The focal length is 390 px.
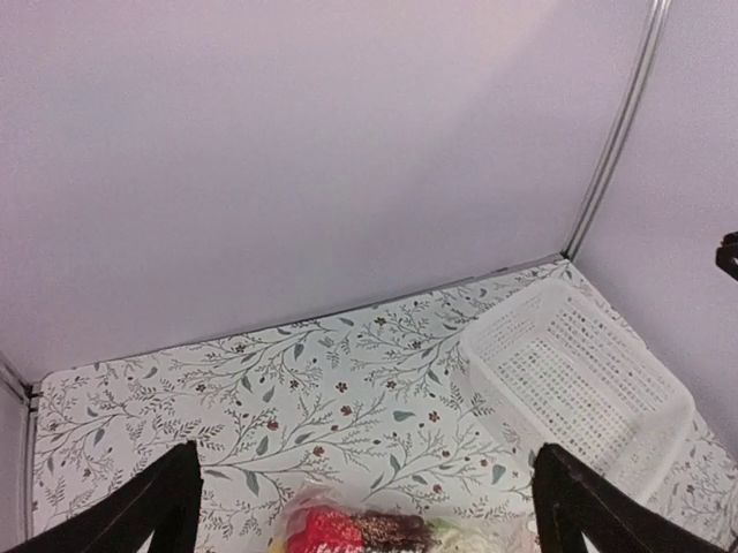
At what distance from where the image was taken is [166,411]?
0.501 m

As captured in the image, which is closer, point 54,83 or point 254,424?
point 54,83

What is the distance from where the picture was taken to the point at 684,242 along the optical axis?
59.4cm

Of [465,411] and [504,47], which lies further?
[465,411]

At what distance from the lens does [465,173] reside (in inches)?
23.57

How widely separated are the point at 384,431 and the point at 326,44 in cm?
50.0

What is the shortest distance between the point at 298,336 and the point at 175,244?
0.250 meters

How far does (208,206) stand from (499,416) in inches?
19.93

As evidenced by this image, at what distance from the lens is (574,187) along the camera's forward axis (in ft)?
2.444

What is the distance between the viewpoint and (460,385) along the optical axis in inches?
22.89

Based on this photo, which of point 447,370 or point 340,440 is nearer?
point 340,440

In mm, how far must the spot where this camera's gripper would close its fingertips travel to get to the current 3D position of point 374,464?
437

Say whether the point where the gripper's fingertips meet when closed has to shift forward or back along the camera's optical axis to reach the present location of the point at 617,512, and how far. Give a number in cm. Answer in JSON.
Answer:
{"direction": "back", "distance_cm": 3.7}

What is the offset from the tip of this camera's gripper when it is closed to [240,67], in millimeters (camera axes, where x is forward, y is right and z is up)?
(278, -136, 273)

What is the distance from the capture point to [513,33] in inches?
18.00

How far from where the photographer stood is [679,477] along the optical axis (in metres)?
0.445

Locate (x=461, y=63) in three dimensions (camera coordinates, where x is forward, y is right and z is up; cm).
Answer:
(46.6, 12.8, 27.9)

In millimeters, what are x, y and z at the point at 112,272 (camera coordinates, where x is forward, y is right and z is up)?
(460, -345, -1)

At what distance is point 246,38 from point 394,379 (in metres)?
0.500

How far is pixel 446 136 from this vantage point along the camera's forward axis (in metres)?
0.539

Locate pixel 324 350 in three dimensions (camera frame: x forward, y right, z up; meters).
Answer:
(0.614, -0.066, -0.125)

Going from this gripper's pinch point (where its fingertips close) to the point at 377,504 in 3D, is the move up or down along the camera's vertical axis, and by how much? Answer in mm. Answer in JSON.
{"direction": "down", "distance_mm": 242}

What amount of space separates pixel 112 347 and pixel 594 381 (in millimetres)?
812

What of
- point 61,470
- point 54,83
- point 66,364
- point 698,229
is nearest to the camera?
point 54,83

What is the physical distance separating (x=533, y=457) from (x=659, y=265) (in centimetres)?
49.0

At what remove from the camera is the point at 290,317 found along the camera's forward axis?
654 millimetres

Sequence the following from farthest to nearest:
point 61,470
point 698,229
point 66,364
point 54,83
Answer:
point 698,229 > point 66,364 > point 61,470 > point 54,83
